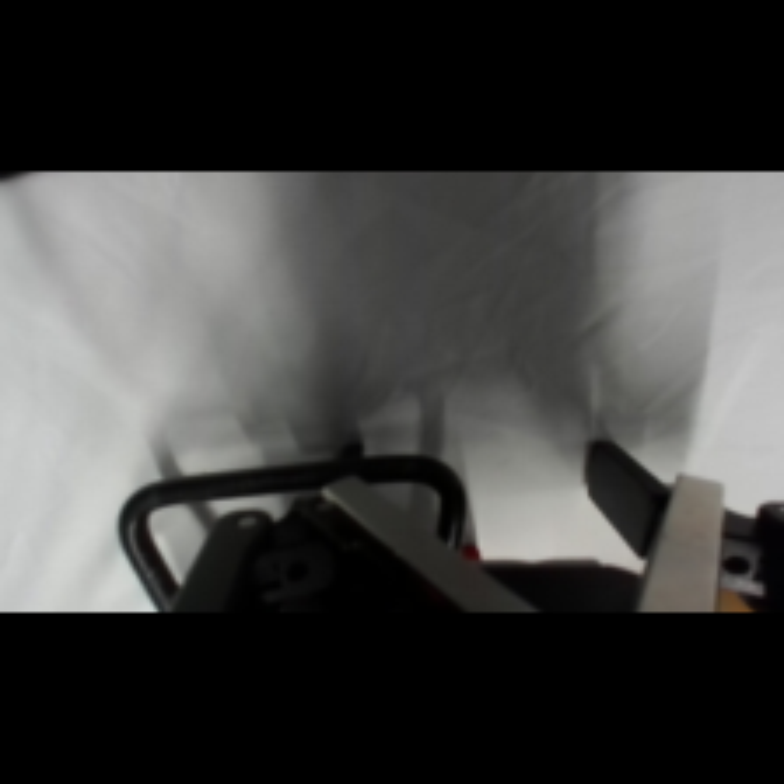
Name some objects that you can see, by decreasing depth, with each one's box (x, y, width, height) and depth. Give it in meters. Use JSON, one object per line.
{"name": "black metal handle", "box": [119, 458, 347, 151], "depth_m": 0.141}
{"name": "white cloth", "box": [0, 172, 784, 437], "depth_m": 0.134}

